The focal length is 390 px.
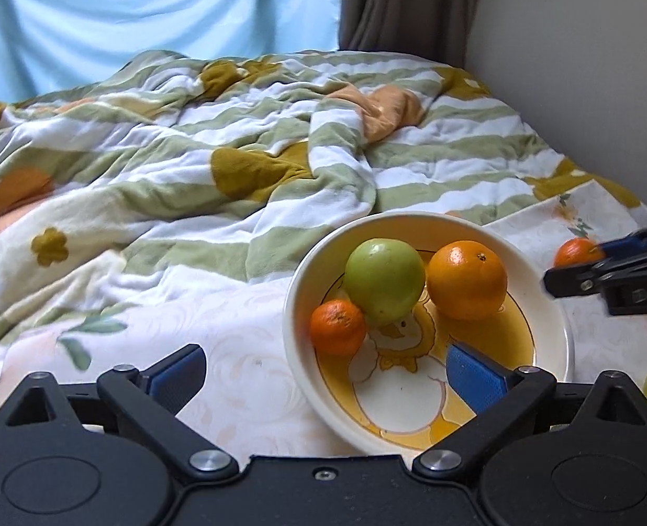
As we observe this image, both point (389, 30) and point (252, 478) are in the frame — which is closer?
point (252, 478)

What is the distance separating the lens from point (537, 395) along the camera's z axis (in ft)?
0.26

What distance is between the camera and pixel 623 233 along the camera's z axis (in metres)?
0.34

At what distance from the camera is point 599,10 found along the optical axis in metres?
0.60

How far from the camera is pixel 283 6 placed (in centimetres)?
112.9

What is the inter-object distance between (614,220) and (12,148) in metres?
0.95

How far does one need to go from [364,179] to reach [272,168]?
14.7cm

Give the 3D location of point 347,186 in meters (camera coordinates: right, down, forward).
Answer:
(0.033, -0.108, 0.542)

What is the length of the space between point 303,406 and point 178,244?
1.296 ft

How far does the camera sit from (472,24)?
1060mm

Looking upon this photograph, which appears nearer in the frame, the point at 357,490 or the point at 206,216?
the point at 357,490

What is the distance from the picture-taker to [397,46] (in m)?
1.20

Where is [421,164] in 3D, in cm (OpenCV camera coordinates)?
(18.8, -18.9, 72.2)

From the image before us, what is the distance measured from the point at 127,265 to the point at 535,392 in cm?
55.3

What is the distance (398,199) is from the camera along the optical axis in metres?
0.64

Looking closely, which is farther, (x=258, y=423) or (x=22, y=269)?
(x=22, y=269)

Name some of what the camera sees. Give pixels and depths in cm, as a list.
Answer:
- green apple (386,280): 23.5 cm
- small mandarin (337,327): 22.7 cm
- cream bowl (558,313): 23.8 cm
- rumpled striped blanket (168,166): 60.4 cm

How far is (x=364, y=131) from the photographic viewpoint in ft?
2.35
